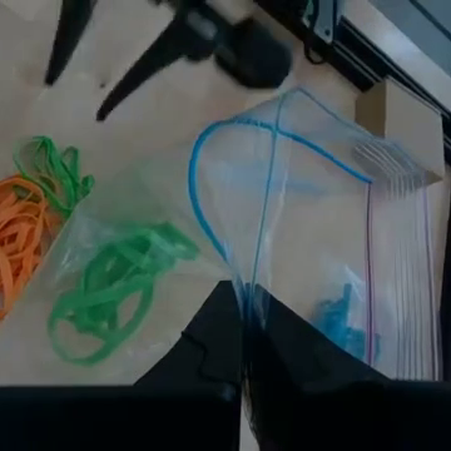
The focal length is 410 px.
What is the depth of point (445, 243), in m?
0.559
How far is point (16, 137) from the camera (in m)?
0.327
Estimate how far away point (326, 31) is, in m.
0.516
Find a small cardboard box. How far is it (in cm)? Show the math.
Pixel: (395, 114)
Endpoints: (369, 91), (443, 156)
Size in pixels = √((443 - 369)² + (156 - 91)²) = 98 px
True size ≈ 12.7 cm
Depth = focal length × true size / size in pixels = 410 × 12.7 / 98 = 53.1 cm
